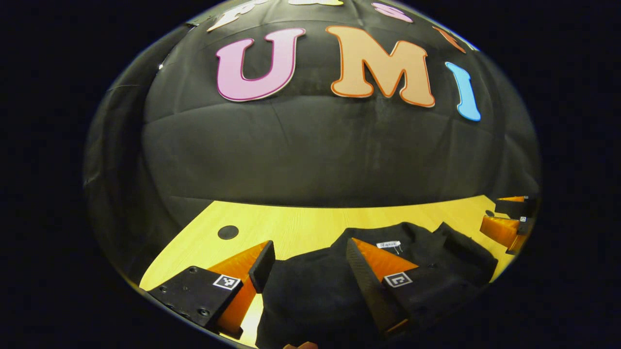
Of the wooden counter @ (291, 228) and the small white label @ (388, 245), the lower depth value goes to the small white label.
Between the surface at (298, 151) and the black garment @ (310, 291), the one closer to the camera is the black garment @ (310, 291).
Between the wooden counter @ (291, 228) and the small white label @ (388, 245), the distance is 8.6 in.
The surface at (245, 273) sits 3.0 in from the camera.
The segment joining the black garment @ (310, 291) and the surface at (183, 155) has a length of 21.8 in.
